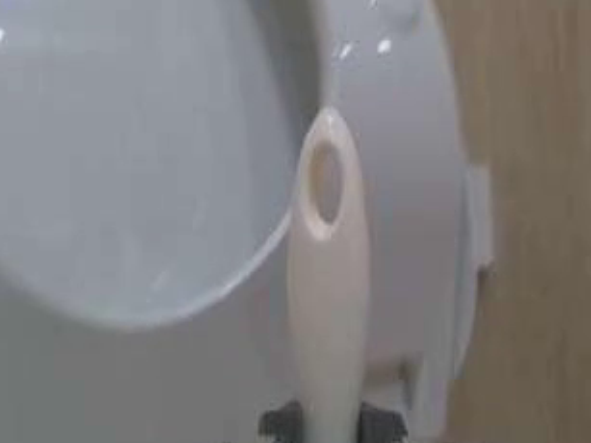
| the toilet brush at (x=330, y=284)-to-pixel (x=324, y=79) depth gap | 138 mm |
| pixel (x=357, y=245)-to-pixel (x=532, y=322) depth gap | 450 mm |
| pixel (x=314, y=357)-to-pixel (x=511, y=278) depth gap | 474 mm |
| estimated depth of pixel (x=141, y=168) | 324 mm |
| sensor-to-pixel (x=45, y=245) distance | 291 mm |
